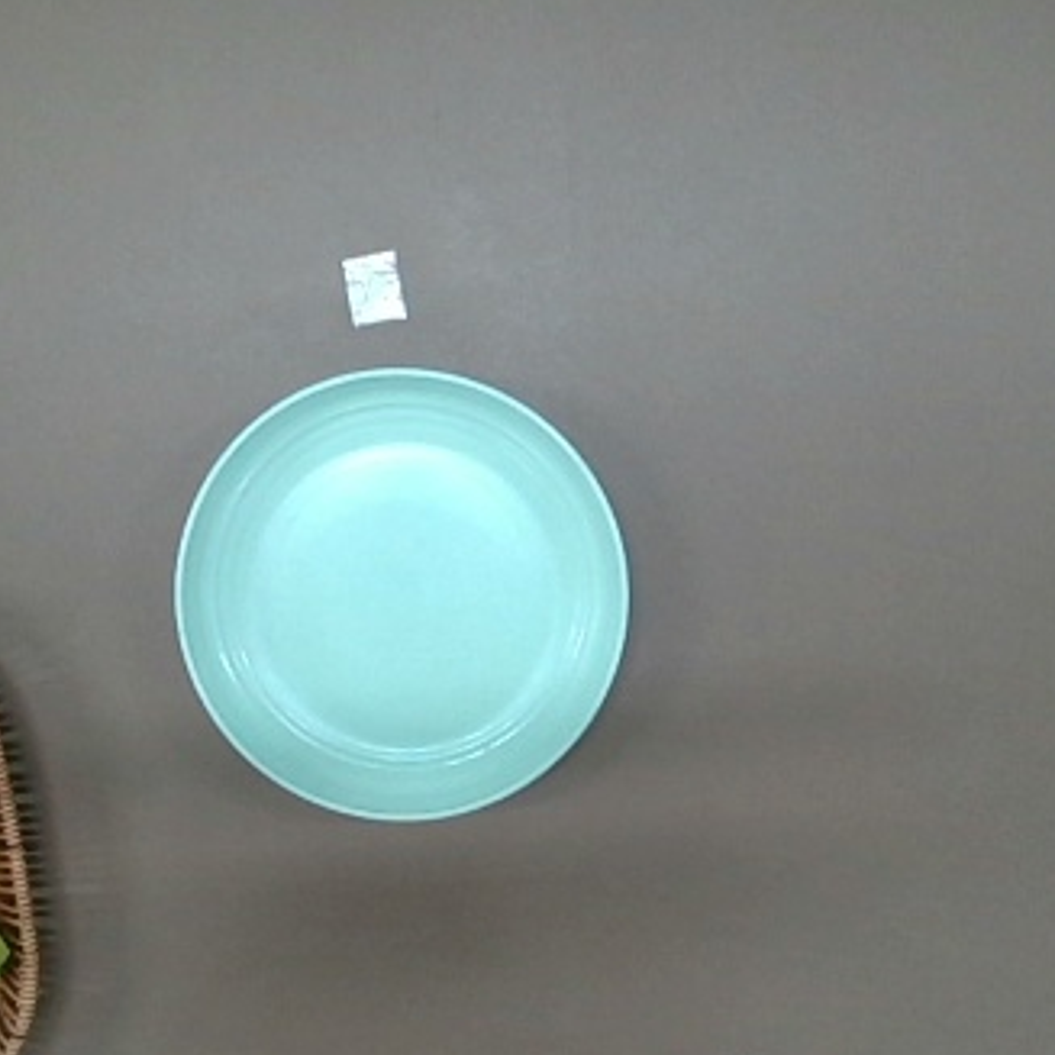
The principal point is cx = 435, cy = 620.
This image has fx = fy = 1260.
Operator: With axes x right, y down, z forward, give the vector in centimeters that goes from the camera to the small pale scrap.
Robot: (-2.8, -15.1, 54.8)
